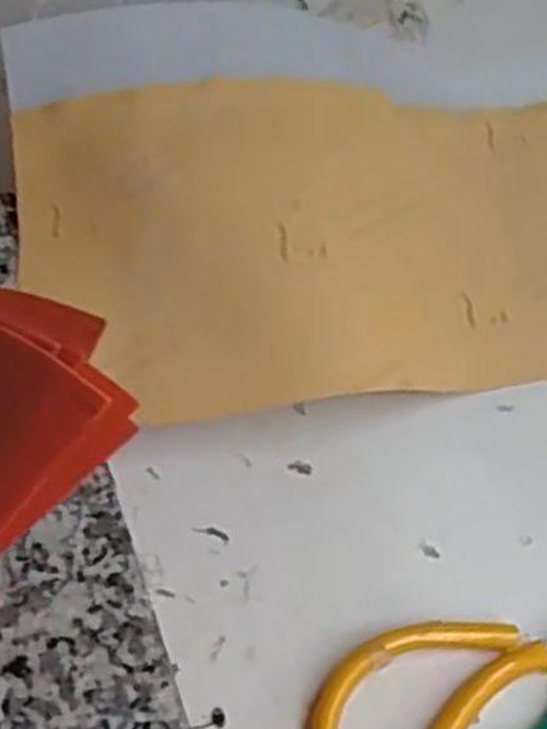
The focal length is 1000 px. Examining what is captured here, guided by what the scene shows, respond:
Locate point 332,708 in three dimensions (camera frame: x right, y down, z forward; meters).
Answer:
(0.022, 0.134, 0.391)

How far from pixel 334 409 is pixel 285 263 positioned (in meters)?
0.07

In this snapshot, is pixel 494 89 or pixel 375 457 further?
pixel 494 89

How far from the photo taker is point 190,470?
1.406 feet

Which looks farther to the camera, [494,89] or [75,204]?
[494,89]

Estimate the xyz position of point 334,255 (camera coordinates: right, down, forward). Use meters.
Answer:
(0.025, -0.047, 0.438)

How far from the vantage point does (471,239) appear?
49.3cm

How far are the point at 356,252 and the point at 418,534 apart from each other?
0.12 metres

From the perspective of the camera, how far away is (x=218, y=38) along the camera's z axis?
49.1 centimetres

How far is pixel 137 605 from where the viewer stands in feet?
1.24

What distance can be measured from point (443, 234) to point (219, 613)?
0.679 feet

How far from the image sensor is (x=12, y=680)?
359 mm

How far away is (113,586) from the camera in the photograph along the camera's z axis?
0.38 metres

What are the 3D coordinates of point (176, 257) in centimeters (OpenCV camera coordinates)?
(-4.2, -4.5, 42.3)

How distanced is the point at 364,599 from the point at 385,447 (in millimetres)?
70

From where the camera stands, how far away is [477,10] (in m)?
0.56

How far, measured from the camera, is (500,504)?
444 millimetres

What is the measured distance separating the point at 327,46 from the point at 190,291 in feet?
0.58

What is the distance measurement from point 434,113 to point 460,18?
7.3cm

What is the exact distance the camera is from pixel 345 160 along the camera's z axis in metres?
0.47

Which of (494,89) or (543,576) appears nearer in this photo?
(543,576)
